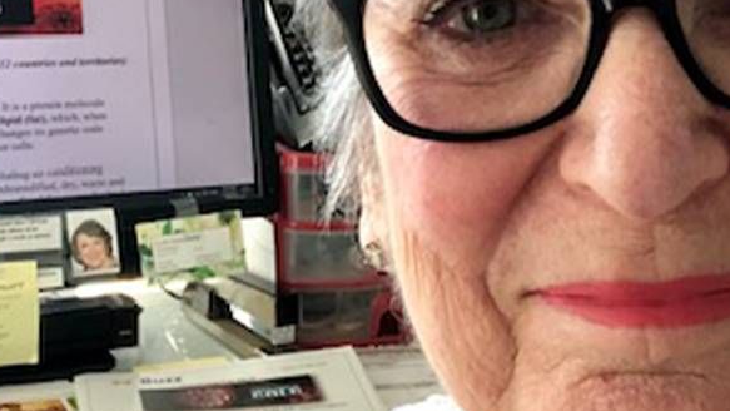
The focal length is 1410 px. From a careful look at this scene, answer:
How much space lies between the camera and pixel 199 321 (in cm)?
154

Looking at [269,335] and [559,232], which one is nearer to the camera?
[559,232]

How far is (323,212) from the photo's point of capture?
1.46 metres

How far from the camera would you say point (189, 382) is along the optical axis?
1317 millimetres

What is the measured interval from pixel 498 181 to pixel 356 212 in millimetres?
261

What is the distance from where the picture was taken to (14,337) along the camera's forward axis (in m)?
1.31

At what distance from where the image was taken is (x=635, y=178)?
2.21ft

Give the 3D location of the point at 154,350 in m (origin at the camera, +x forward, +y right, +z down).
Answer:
(1.43, -0.21, 0.15)

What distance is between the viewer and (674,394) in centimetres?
71

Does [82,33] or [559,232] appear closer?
[559,232]

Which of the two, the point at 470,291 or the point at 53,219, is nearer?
the point at 470,291

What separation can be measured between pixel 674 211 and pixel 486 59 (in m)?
0.13

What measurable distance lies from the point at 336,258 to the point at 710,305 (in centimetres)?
82

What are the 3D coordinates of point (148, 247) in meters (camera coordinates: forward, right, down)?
(1.37, -0.21, 0.04)

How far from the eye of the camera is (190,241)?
1398mm

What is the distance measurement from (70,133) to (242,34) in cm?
20

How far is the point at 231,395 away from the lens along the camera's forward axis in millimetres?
1294

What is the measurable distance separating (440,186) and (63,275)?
27.4 inches

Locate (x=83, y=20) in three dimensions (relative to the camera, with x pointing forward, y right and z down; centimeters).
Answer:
(133, -27, -18)

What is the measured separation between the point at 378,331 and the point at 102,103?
40 cm

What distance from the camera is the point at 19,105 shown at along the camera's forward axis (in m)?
1.31
